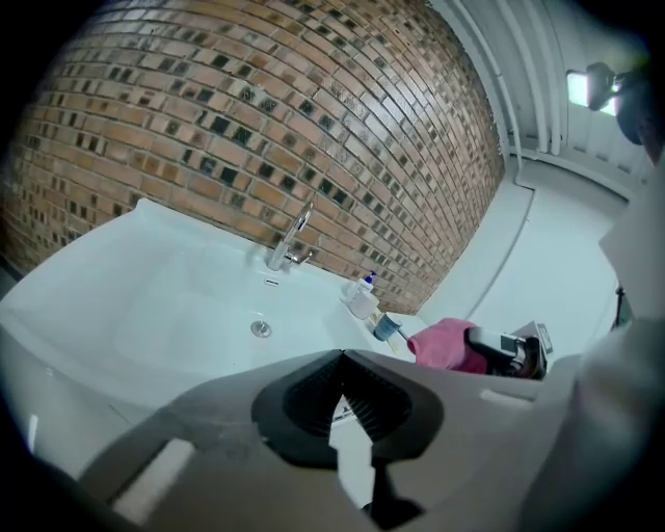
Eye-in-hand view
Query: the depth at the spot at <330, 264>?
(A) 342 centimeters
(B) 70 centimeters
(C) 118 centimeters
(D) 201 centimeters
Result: (B)
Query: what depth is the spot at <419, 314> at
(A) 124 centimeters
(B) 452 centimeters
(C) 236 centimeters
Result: (A)
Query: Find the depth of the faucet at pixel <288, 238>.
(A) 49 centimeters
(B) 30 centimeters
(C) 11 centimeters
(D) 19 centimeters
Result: (A)
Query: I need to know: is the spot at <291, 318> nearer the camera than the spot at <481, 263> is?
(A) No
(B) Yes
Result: (B)
